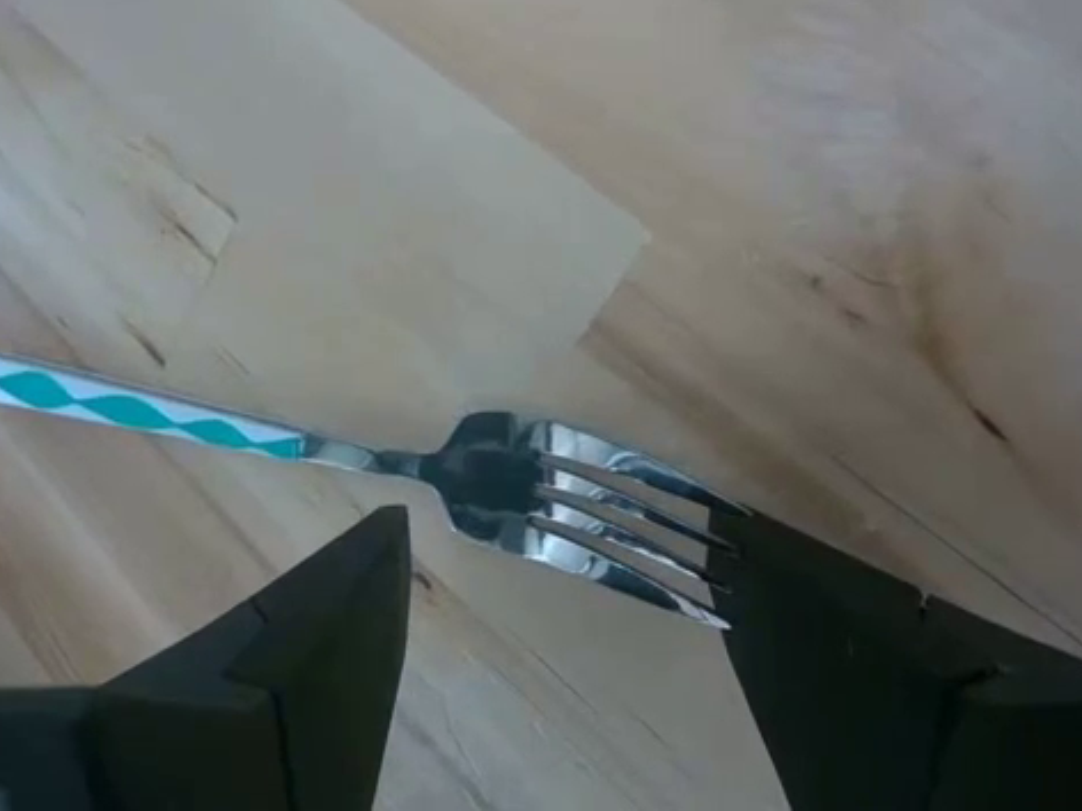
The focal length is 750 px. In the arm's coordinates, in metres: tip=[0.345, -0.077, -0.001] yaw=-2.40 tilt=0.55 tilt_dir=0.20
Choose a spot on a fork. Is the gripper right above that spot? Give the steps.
Fork: at (558, 498)
Where the gripper would land: (584, 515)
Gap right in the picture ≈ -0.004 m
Gap up in the picture ≈ 0.003 m
Picture right, in the arm's axes = (cos(yaw), sin(yaw)) = (cos(-2.40), sin(-2.40)) = (-0.737, -0.675)
Picture up, in the arm's axes = (-sin(yaw), cos(yaw)) = (0.675, -0.737)
Move = gap right × picture right + gap up × picture up = -0.004 × (-0.737, -0.675) + 0.003 × (0.675, -0.737) = (0.005, 0.000) m
Target = tip + move = (0.345, -0.077) + (0.005, 0.000) = (0.350, -0.077) m
Distance to move = √(0.005² + 0.000²) = 0.005 m
Lined up (within 0.02 m)? 0.005 < 0.02, so yes
